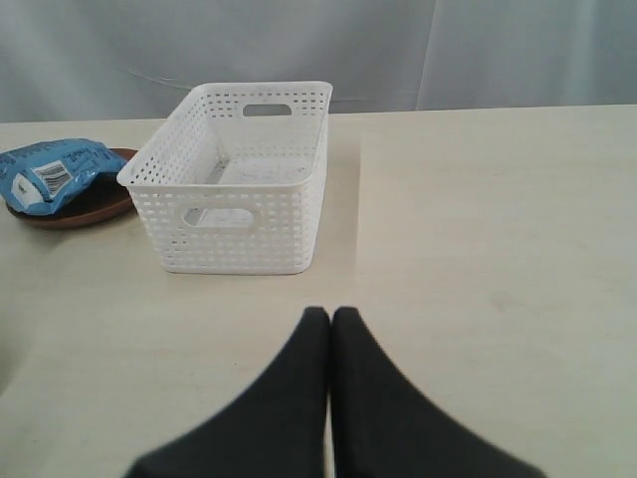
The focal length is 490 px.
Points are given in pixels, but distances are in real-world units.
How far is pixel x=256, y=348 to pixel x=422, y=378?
They're about 4.5 in apart.
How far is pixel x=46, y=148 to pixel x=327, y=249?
They're about 12.0 in apart.
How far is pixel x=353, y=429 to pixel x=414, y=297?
They're about 12.3 in apart.
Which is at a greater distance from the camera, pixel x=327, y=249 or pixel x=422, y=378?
Pixel x=327, y=249 lies farther out.
